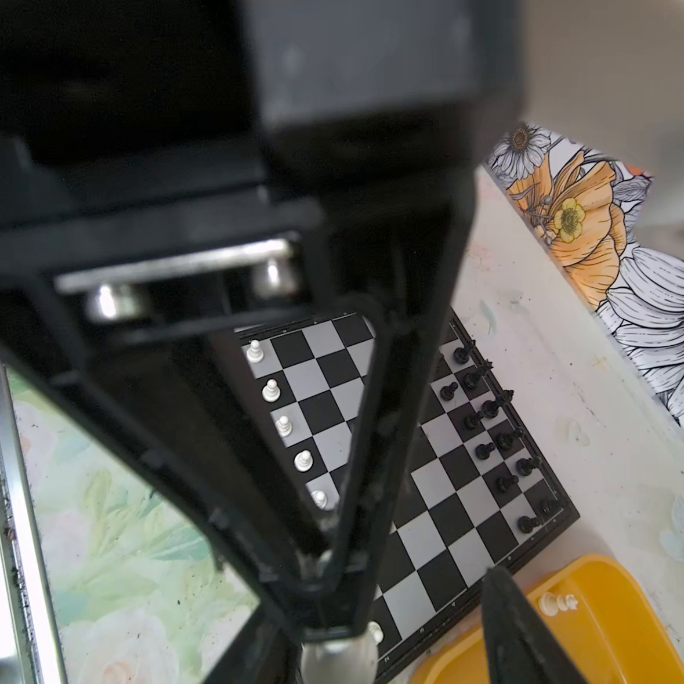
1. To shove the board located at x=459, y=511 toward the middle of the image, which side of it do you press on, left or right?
Right.
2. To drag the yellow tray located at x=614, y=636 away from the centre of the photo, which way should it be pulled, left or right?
Right.
